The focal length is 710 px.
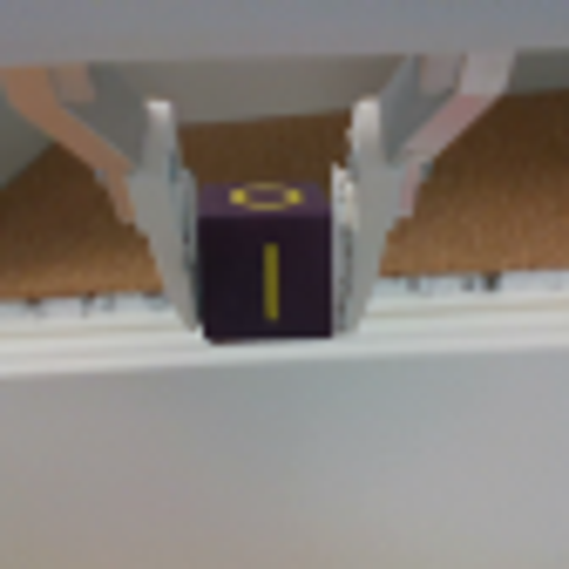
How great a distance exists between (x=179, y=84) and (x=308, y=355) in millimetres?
325

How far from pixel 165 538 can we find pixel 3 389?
104mm

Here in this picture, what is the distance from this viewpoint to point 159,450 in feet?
1.09

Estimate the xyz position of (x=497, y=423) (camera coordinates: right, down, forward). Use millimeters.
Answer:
(88, 59, 306)

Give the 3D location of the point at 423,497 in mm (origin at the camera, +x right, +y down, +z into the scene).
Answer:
(60, 96, 323)

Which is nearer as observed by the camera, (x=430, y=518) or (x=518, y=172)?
(x=430, y=518)

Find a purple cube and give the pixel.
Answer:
(274,260)

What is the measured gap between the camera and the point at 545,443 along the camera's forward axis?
310 mm

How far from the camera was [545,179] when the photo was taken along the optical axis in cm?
40.1

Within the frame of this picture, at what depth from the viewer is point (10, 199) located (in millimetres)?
434

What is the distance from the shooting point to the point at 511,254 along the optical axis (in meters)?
0.34

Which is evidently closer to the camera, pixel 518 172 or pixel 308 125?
pixel 518 172

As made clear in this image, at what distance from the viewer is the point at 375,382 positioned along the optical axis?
31.2 centimetres

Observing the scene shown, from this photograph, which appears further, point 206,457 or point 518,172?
point 518,172

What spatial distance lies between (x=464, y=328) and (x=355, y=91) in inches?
11.45

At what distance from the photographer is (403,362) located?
31.1cm

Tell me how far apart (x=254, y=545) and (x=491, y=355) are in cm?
14.6

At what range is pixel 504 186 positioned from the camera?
0.40 meters
